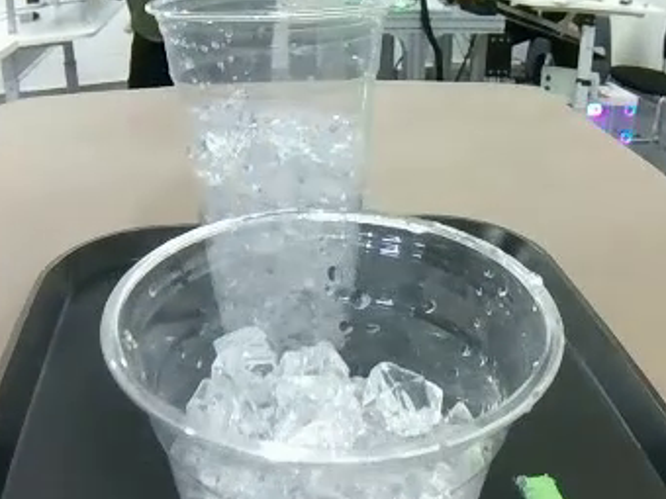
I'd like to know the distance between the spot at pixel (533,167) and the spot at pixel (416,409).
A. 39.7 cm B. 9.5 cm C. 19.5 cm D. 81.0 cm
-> A.
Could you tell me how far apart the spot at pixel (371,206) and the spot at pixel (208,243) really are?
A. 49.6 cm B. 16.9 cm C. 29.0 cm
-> C.
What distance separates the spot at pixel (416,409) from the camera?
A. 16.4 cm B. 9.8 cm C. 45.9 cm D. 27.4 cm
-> A.
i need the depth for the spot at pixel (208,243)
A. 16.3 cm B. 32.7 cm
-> A.
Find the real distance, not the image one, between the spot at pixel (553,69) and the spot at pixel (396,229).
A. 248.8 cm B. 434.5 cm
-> A.
